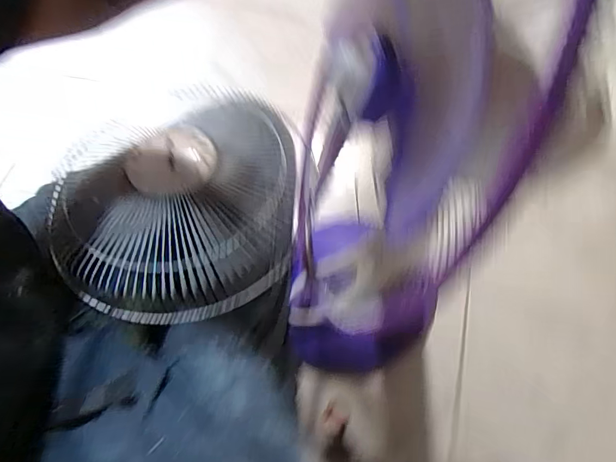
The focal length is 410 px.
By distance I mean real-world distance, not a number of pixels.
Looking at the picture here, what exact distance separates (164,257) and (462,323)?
0.453 metres

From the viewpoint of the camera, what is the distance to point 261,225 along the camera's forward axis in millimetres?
467

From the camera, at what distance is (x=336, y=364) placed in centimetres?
63.0

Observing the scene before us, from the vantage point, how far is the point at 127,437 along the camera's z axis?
38.9 cm

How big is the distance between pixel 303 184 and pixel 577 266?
428 mm

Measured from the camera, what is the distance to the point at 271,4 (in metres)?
1.068

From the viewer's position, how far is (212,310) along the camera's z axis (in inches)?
18.07

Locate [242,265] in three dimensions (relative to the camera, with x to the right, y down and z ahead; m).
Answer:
(-0.072, 0.038, 0.450)

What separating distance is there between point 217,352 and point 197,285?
95 millimetres

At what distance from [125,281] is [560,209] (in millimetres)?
610

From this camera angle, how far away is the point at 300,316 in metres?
0.624

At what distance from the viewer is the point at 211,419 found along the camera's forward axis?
0.412m

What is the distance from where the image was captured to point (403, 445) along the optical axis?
0.609m

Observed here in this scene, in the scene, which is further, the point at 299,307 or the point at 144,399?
the point at 299,307

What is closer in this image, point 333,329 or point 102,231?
point 102,231

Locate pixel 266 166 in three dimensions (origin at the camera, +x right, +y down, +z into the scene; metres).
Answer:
(-0.055, -0.085, 0.547)

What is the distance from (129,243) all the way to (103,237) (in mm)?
31

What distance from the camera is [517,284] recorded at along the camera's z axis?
0.621 meters

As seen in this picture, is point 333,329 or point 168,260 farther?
point 333,329

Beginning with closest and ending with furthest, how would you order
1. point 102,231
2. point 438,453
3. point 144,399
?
point 144,399 < point 102,231 < point 438,453

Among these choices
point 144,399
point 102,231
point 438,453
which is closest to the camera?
point 144,399

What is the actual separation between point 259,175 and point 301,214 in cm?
10.1

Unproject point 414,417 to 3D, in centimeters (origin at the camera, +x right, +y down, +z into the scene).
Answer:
(16.2, 28.2, 62.3)
